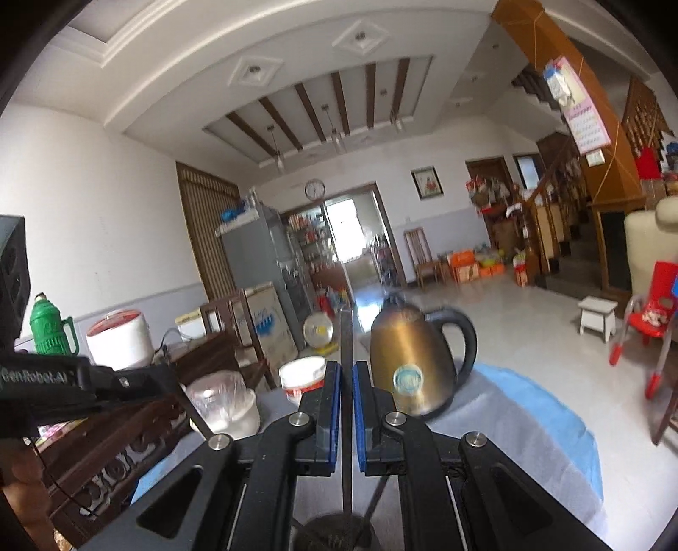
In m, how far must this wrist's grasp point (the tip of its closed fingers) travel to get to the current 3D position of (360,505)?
0.304

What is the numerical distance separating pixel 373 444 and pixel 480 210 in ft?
16.918

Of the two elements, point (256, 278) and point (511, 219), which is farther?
point (511, 219)

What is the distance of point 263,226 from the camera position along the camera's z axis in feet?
9.309

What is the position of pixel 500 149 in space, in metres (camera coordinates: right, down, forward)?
(3.164, -3.002, 3.900)

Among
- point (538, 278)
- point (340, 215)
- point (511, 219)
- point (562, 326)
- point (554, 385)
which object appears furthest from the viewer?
point (340, 215)

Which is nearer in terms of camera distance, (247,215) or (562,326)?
(562,326)

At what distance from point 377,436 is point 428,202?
484.6cm

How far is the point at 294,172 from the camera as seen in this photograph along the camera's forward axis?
4367 millimetres

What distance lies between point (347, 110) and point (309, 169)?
5.450 feet

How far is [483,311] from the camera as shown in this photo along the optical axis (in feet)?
7.846

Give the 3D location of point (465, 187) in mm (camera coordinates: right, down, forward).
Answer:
(2291, -2100, 4185)

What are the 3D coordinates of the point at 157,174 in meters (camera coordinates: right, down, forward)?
(-1.848, -1.239, 1.891)

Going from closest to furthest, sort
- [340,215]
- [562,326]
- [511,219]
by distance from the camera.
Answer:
[562,326] < [511,219] < [340,215]

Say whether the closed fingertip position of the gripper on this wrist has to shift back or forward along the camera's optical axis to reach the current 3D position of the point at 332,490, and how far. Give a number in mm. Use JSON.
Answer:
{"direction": "forward", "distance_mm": 200}

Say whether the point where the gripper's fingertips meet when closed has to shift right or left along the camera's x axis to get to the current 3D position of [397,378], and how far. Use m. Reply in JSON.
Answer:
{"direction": "right", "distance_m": 0.092}

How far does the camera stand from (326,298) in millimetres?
4311

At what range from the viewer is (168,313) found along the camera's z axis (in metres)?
1.816

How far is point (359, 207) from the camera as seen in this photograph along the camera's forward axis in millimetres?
4583

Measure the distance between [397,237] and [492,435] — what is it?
4415 millimetres

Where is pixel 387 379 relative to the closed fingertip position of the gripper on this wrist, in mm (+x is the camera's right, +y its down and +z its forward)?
(77, 106, 316)

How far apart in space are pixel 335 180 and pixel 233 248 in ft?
7.919

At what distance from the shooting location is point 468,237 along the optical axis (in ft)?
14.248

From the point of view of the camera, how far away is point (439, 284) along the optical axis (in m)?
4.210

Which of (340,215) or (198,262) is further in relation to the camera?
(340,215)

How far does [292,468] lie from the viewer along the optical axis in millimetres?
62

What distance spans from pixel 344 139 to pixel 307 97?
5.012ft
